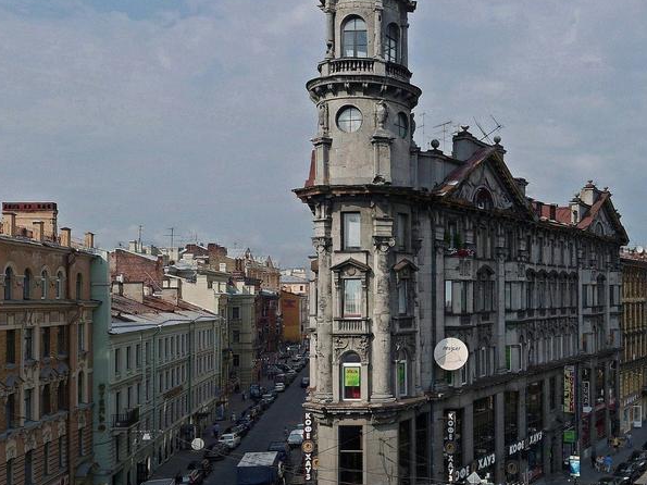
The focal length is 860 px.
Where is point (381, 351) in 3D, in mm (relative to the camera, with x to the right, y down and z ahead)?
(2915, 5603, 44234)

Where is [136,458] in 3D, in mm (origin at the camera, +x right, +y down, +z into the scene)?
(-13789, 15950, 61934)

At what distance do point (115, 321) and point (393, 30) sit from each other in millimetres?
27492

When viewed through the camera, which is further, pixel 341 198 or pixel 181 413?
pixel 181 413

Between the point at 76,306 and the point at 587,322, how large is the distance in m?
44.9

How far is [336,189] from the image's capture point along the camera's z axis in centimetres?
4416

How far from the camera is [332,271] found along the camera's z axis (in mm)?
44630

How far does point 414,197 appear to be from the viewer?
46397mm

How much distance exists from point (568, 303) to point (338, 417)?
33241 mm

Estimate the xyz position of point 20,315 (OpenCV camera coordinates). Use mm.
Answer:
(-15430, 3720, 42466)

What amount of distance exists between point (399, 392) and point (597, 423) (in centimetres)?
3901

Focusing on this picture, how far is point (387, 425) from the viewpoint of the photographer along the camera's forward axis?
1733 inches

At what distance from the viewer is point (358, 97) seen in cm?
4557

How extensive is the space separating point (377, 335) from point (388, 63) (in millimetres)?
14207

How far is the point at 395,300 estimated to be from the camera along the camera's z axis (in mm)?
45501

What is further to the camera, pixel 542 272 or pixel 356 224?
pixel 542 272

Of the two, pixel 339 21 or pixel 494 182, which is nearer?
pixel 339 21

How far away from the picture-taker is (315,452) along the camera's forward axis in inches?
1740

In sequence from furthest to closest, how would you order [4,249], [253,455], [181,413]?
[181,413]
[253,455]
[4,249]

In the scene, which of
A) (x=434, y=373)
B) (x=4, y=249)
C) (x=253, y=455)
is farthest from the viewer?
(x=253, y=455)

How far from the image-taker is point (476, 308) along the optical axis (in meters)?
54.3

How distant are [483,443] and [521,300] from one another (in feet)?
36.7

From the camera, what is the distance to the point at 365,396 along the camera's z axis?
43.9 m
